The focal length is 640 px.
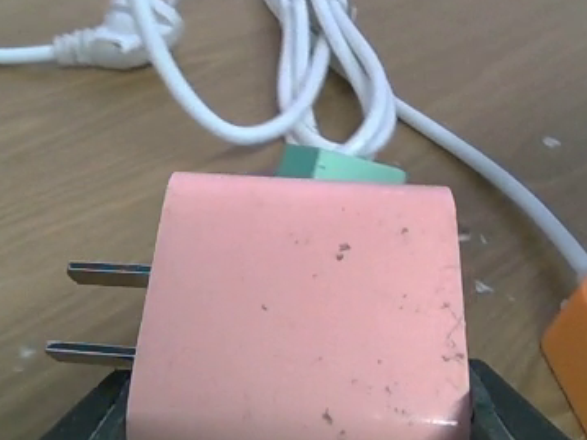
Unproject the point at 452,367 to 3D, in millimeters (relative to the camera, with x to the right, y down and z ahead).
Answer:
(19, 18, 79)

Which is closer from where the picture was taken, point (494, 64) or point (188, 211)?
point (188, 211)

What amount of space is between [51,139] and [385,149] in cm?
13.7

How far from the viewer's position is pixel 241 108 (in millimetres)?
281

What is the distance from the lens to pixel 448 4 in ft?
1.196

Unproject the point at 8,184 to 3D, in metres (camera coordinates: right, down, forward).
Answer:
(-0.107, -0.014, 0.240)

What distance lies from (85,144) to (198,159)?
0.046 meters

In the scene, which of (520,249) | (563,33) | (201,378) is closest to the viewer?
(201,378)

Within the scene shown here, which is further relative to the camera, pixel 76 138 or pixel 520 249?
pixel 76 138

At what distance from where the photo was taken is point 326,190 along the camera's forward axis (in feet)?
0.301

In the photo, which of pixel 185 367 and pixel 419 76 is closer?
pixel 185 367

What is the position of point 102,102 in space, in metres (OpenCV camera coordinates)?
(-0.083, -0.051, 0.277)

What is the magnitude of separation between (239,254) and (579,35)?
0.333 m

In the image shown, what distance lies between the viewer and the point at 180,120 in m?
0.273

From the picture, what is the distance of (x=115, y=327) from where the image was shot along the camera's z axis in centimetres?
20.3

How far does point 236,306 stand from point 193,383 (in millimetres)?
11

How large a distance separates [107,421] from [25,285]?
0.492 feet

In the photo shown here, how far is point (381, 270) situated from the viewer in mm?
85

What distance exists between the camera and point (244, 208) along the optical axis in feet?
0.294

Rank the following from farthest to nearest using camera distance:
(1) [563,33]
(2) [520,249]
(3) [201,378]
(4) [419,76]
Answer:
(1) [563,33], (4) [419,76], (2) [520,249], (3) [201,378]

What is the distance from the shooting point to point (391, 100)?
0.263m

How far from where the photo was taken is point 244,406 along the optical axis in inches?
3.02

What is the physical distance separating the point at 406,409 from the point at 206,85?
0.234 metres
